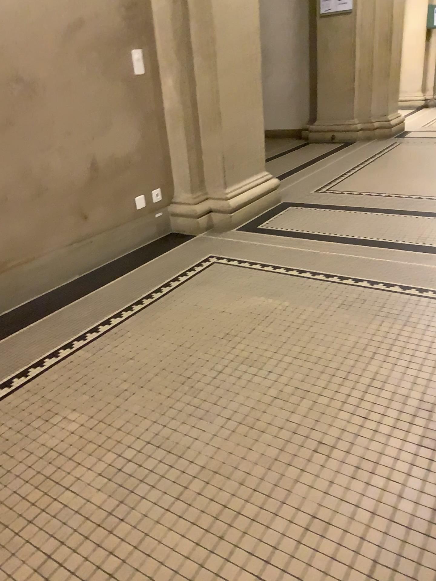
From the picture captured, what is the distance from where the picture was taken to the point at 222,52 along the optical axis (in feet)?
11.1

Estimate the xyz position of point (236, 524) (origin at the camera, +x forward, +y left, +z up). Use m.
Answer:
(1.27, -0.05, -0.63)

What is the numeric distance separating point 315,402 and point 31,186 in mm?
1902

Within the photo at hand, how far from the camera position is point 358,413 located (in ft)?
5.31

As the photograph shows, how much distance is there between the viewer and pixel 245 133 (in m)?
3.61

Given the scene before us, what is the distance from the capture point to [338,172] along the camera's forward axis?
4930 mm

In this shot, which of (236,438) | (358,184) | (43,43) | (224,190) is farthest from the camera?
(358,184)

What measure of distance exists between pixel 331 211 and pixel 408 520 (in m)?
2.83

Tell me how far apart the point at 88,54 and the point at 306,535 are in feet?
8.90

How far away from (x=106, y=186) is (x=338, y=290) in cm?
159

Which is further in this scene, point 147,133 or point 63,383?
point 147,133

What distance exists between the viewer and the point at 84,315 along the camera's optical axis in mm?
2457

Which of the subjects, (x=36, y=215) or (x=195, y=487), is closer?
(x=195, y=487)

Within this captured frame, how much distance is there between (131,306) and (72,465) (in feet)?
3.57

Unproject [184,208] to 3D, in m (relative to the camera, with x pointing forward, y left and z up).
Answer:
(3.52, 0.24, 0.55)

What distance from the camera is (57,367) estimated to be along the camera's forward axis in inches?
80.3

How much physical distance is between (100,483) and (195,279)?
1488mm

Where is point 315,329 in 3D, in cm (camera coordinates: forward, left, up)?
(214, -44, -20)

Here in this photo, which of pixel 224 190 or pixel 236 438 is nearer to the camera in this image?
pixel 236 438

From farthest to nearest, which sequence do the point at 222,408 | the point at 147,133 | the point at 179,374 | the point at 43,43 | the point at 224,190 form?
the point at 224,190
the point at 147,133
the point at 43,43
the point at 179,374
the point at 222,408

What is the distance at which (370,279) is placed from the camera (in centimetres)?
256

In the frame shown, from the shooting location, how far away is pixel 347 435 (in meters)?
1.52

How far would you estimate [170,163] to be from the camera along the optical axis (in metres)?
3.52
